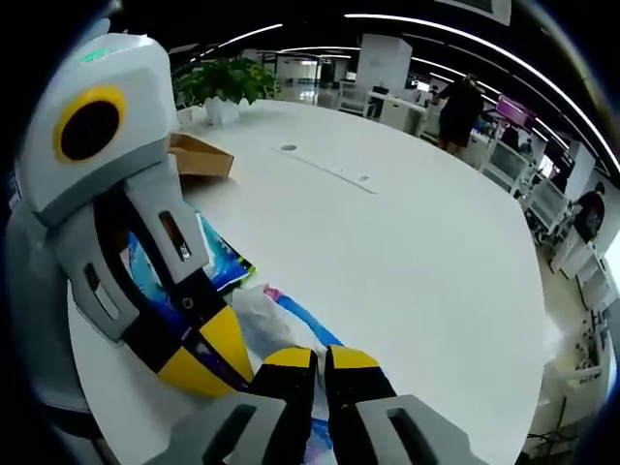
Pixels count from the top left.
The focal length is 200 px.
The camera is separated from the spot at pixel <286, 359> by 8.3 centimeters.
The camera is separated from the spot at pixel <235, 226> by 26.7 centimeters.
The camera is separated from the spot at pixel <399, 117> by 231.5 centimeters.
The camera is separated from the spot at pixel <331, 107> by 393.7 centimeters.
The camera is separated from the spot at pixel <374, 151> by 51.0 centimeters.
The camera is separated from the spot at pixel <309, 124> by 64.1 centimeters.
